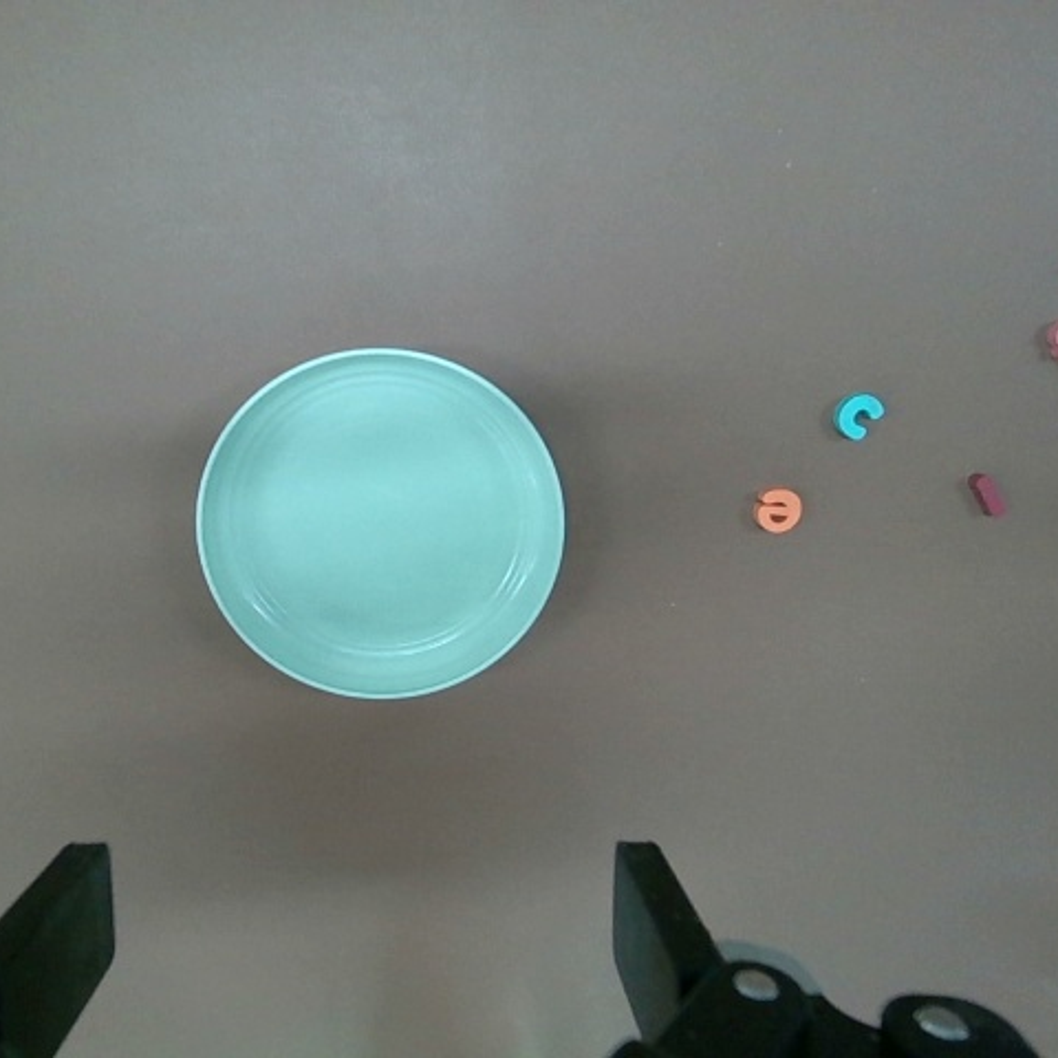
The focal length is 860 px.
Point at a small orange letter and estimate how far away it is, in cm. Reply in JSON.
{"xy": [781, 508], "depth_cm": 48.5}
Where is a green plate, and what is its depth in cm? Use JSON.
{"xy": [380, 501], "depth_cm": 47.7}
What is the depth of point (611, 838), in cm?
55.6
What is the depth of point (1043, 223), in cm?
44.7
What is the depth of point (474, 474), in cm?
47.3
